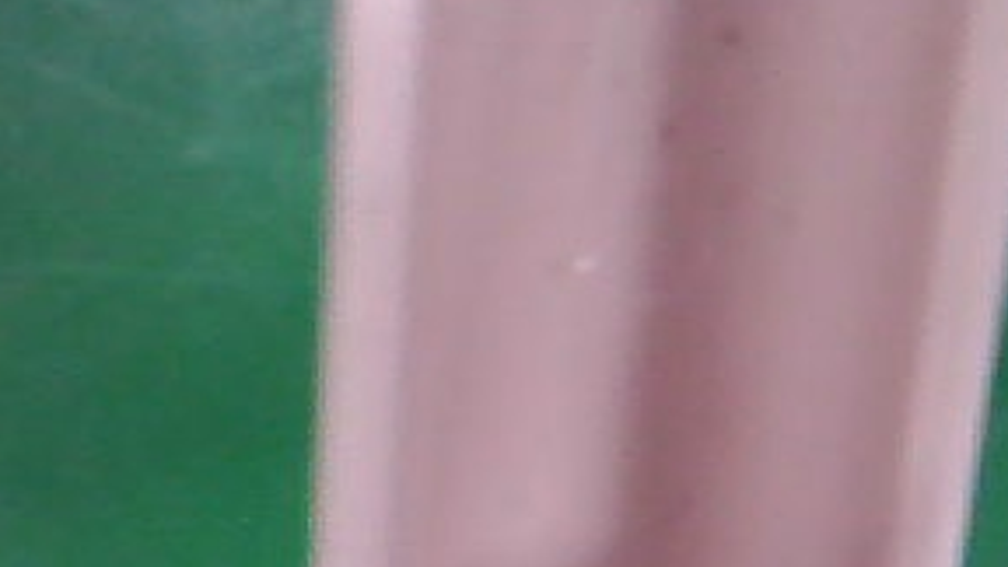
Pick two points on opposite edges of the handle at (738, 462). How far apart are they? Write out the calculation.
Real size ≈ 3.4 cm
Edge pixels: (321, 443), (975, 474)
Apparent size = √((975 - 321)² + (474 - 443)²) = 655 px
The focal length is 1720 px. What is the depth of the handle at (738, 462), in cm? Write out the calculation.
Depth = focal length · real size / apparent size = 1720 · 3.4 / 655 = 8.9 cm
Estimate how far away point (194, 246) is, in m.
0.202
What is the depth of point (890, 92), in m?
0.085
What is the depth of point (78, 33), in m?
0.185
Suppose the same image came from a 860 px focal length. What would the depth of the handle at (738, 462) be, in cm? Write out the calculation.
Depth = focal length · real size / apparent size = 860 · 3.4 / 655 = 4.5 cm
